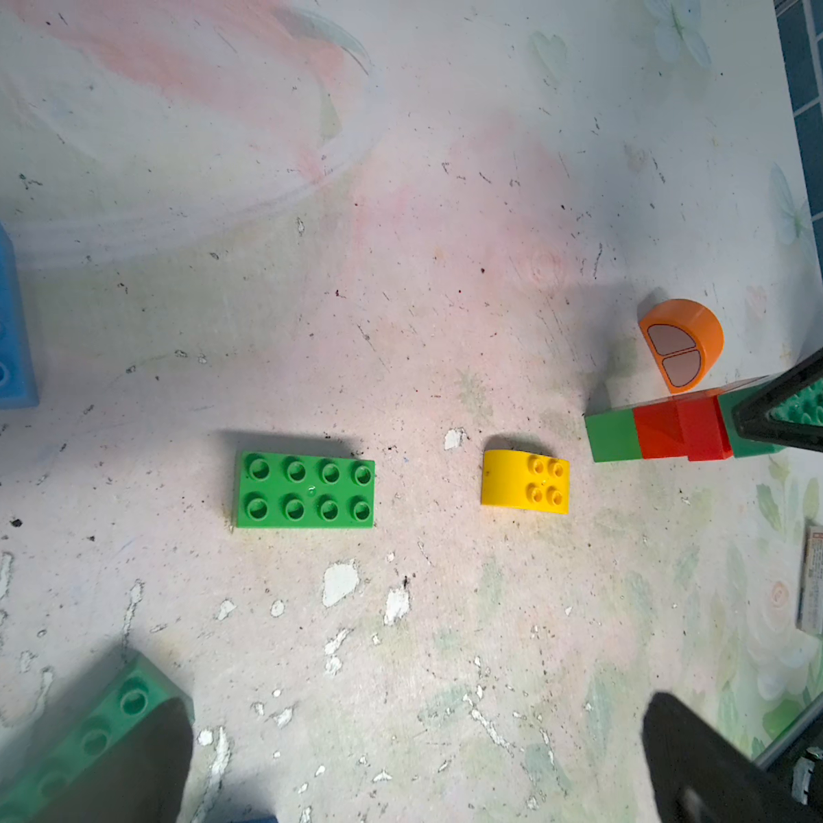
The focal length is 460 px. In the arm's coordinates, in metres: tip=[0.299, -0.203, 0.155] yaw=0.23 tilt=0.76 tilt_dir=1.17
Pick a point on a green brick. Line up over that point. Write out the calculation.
Green brick: at (296, 492)
Going straight down, the gripper lands at: (269, 588)
Error right in the picture ≈ 0.007 m
Error up in the picture ≈ 0.042 m
Picture right, in the arm's axes = (cos(yaw), sin(yaw)) = (cos(0.23), sin(0.23)) = (0.974, 0.228)
Picture up, in the arm's axes = (-sin(yaw), cos(yaw)) = (-0.228, 0.974)
Move = error right × picture right + error up × picture up = 0.007 × (0.974, 0.228) + 0.042 × (-0.228, 0.974) = (-0.003, 0.043) m
Goal = tip + move = (0.299, -0.203) + (-0.003, 0.043) = (0.296, -0.160) m
Length of the move = √((-0.003)² + 0.043²) = 0.043 m
Lined up already (within 0.02 m)? 0.043 ≥ 0.02, so no
